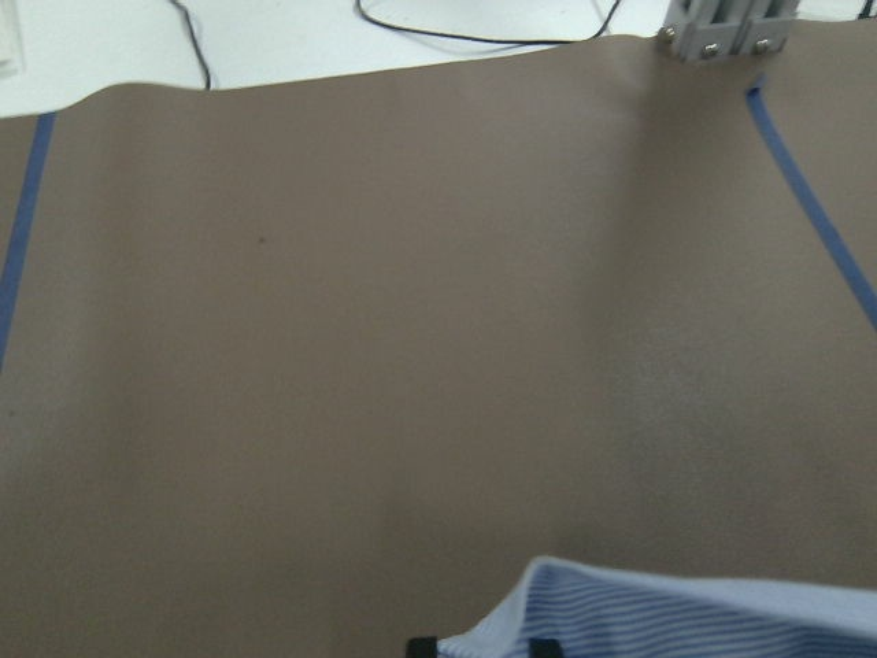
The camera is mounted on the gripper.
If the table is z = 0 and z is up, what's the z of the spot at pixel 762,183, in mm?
0 mm.
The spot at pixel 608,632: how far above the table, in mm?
29 mm.
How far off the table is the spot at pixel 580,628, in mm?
27 mm.
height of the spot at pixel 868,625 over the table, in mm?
20 mm.
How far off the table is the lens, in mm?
246 mm.
